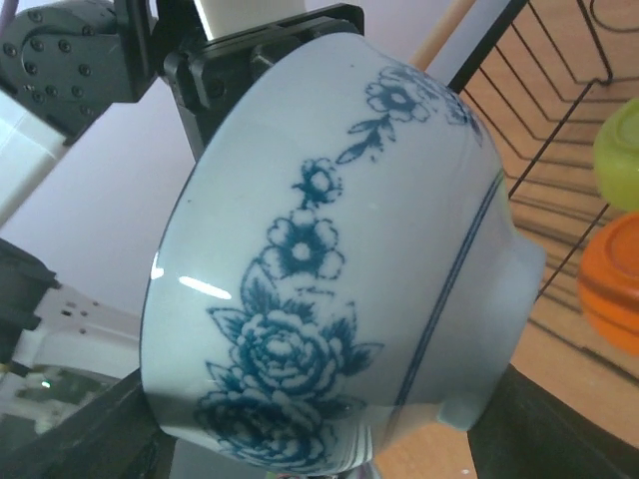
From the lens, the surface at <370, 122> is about 65 mm away.
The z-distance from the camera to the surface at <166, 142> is 609 mm.
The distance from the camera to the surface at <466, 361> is 76 mm.
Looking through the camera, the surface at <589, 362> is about 312 mm away.
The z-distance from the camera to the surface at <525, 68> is 556 mm.
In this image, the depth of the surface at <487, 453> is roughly 80 mm.
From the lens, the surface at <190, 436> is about 77 mm away.
